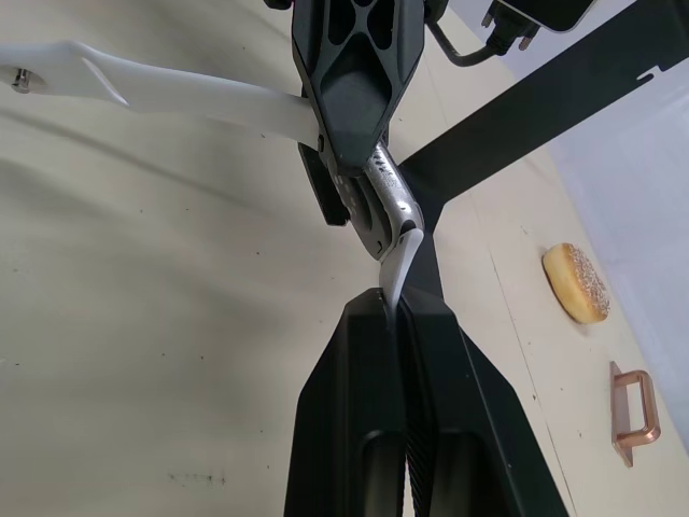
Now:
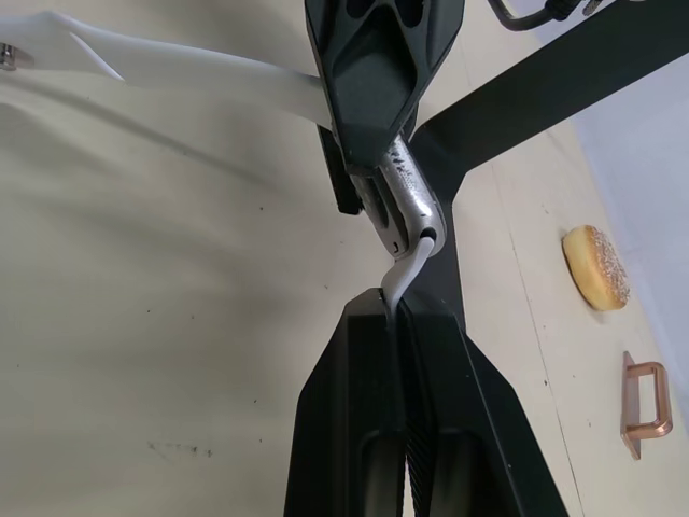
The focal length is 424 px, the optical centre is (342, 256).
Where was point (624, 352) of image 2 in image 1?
[611, 362]
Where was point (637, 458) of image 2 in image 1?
[630, 465]
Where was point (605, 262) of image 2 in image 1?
[584, 277]
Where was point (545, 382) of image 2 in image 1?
[533, 397]
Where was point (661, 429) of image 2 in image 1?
[650, 435]
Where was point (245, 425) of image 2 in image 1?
[254, 453]
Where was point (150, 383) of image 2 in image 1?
[166, 419]
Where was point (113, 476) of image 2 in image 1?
[138, 506]
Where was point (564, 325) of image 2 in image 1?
[549, 340]
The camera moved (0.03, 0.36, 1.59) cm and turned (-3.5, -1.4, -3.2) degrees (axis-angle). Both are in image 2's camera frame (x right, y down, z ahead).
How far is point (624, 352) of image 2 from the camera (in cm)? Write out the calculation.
Match in image 1: (611, 362)
Lens distortion: too large to triangulate
Depth by eye ≈ 45.0 cm
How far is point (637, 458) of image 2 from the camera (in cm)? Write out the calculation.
Match in image 1: (630, 465)
Lens distortion: too large to triangulate
Depth by eye ≈ 35.9 cm
